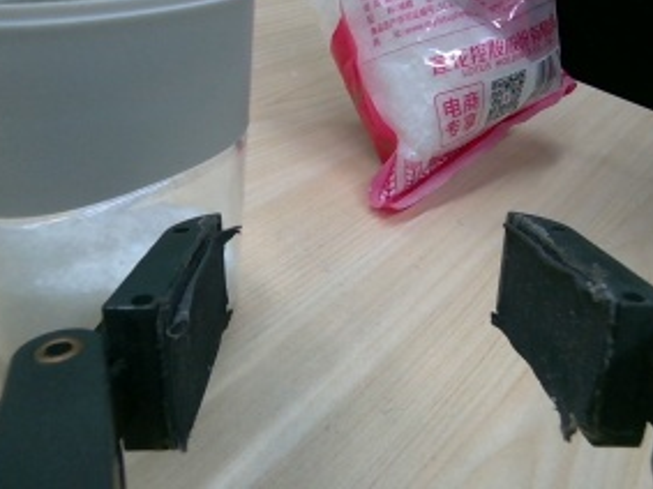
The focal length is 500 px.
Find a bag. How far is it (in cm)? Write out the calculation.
Location: (437, 44)
Opposite edges: (342, 72), (554, 0)
Size in the image = sqrt((554 - 342)**2 + (72 - 0)**2) = 224 px
True size ~ 10.9 cm
Distance from the camera = focal length * true size / size in the image = 500 * 10.9 / 224 = 24.3 cm
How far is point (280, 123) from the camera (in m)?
0.26
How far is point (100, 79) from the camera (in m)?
0.08
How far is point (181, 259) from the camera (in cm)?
8.2
